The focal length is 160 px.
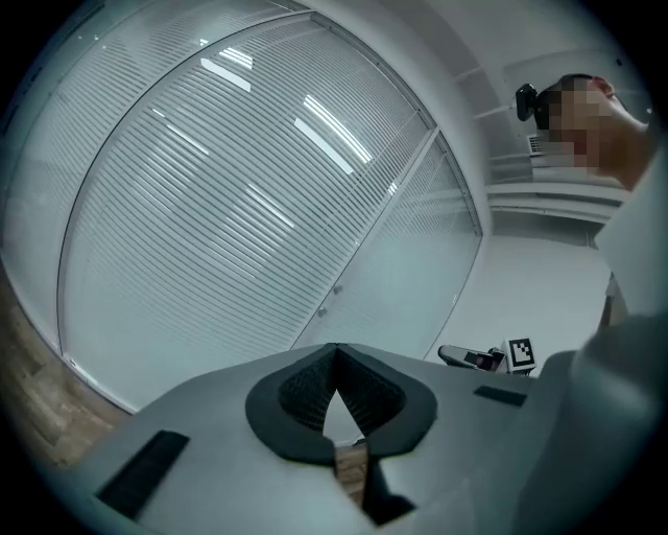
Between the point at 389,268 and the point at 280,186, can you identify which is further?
the point at 389,268

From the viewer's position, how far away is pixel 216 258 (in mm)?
436

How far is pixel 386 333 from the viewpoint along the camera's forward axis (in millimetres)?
845

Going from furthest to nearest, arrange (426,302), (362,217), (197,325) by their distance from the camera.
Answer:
(426,302) → (362,217) → (197,325)

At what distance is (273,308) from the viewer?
547mm

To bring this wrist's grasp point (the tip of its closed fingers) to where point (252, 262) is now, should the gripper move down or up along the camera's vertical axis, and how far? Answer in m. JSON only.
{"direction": "up", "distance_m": 0.066}

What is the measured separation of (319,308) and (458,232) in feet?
3.996

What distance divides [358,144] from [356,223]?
349 millimetres

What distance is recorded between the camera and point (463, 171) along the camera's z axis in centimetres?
96.8

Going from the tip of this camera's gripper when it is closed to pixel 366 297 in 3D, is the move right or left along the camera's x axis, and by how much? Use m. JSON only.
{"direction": "right", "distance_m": 0.146}

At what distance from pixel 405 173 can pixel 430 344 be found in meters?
1.323

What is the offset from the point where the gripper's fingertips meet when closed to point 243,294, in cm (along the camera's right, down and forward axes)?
(-31.7, 4.1, 38.2)

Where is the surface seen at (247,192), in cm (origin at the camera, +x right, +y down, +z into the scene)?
(-27.7, -23.8, 44.2)

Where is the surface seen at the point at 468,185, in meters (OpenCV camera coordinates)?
(1.148, -0.698, 1.019)

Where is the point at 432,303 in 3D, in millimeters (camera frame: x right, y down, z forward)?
(713, 268, 1018)

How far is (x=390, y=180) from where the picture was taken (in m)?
0.672

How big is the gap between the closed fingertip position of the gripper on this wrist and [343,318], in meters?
0.608

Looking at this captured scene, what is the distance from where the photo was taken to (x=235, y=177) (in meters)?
0.414

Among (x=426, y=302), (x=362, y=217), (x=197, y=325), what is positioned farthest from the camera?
(x=426, y=302)

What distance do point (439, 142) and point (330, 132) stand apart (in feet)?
2.895

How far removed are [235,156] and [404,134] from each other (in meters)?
0.841

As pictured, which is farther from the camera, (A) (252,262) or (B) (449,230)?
(B) (449,230)

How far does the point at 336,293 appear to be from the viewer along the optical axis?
641 millimetres

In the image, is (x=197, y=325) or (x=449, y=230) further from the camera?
(x=449, y=230)

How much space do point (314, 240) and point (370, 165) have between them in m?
0.420

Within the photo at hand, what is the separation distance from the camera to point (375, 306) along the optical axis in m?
0.763

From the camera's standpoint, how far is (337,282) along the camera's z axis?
0.633m
